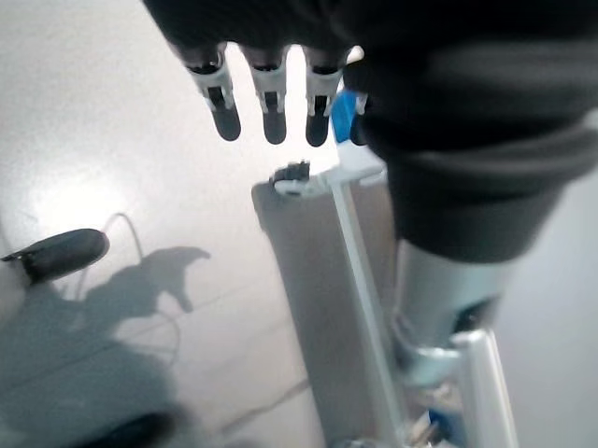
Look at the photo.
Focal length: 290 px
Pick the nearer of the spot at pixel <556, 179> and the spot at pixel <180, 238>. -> spot at pixel <556, 179>
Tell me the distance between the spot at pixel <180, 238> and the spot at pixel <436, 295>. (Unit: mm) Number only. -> 548
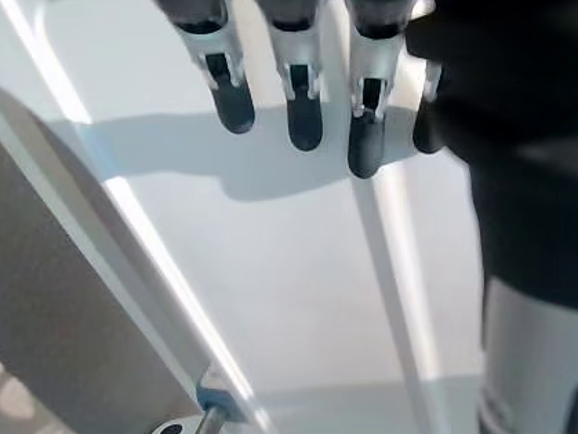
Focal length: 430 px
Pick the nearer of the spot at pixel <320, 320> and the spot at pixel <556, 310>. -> spot at pixel <556, 310>
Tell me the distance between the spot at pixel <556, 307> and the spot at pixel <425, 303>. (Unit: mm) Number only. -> 155
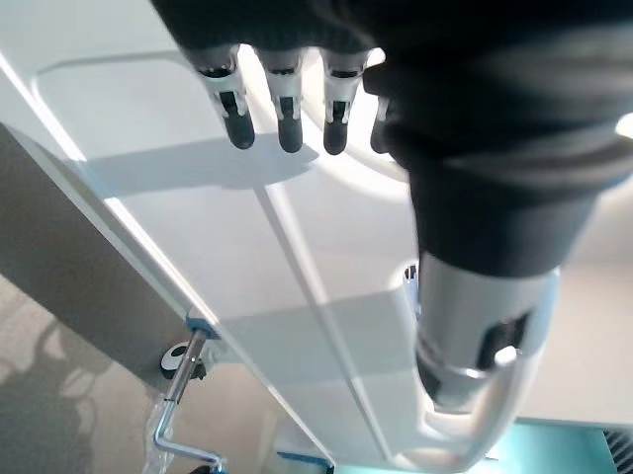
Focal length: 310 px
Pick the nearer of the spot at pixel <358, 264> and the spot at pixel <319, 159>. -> spot at pixel <319, 159>
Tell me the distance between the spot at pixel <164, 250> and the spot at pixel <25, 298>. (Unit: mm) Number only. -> 513
